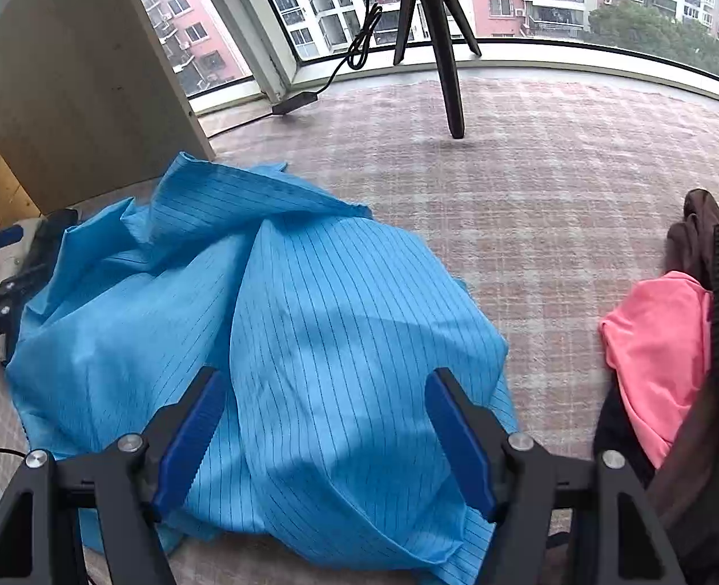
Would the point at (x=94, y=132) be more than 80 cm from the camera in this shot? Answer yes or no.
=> no
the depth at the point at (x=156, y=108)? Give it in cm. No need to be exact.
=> about 34 cm
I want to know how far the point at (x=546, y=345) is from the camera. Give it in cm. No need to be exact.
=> about 22 cm
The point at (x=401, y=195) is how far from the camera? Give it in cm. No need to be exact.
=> about 31 cm
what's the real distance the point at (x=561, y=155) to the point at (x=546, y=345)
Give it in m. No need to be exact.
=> about 0.20 m
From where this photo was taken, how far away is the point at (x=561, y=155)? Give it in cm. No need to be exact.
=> about 29 cm
